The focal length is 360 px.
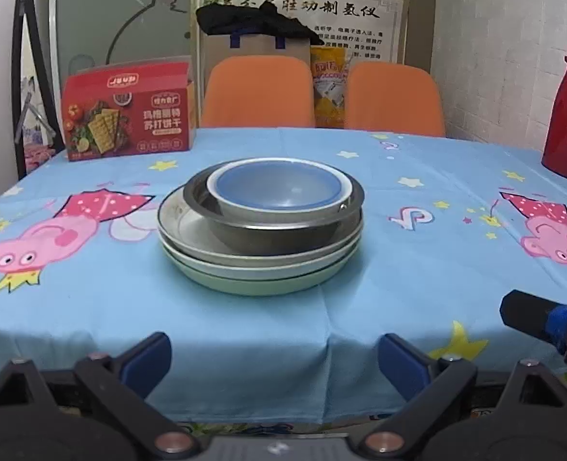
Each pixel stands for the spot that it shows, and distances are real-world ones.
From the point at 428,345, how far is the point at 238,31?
137.0 centimetres

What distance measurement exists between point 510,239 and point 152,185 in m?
0.445

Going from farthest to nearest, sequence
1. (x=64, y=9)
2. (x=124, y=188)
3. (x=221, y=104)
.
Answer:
(x=64, y=9) > (x=221, y=104) > (x=124, y=188)

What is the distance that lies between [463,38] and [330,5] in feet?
1.969

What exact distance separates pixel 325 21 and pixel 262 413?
160.7 cm

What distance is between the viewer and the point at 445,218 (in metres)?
0.389

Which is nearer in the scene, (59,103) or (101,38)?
(101,38)

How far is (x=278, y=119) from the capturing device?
3.623ft

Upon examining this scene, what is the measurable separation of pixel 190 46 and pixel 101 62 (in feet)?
1.541

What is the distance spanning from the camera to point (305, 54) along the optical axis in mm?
1323

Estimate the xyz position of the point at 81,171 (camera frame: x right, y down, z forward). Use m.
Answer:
(-0.328, -0.100, 0.512)

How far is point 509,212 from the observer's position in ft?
1.335

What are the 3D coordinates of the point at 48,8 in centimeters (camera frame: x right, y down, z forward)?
(-120.3, -116.7, 128.6)

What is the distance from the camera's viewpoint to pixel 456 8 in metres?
1.159

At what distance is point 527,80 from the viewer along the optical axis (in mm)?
827

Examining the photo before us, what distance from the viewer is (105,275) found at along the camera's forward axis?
10.75 inches

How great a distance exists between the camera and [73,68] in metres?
1.471

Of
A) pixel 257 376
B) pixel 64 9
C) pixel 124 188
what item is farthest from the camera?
pixel 64 9

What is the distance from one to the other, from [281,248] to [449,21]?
5.055 feet

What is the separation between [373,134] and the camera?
72.3 cm

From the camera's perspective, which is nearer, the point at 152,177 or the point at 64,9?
the point at 152,177

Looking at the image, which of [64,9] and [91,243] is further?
[64,9]

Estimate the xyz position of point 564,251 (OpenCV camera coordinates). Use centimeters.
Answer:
(33.3, 2.0, 32.9)
